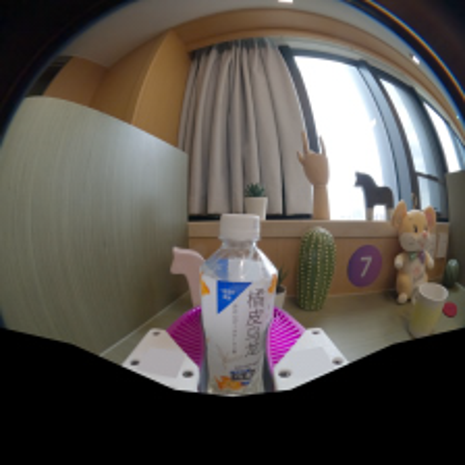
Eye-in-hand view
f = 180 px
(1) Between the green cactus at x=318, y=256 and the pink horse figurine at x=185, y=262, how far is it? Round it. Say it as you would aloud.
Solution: eleven inches
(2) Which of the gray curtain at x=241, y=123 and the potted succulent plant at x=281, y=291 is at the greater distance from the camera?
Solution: the gray curtain
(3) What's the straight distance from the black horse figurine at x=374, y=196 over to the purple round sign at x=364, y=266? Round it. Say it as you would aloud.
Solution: nine inches
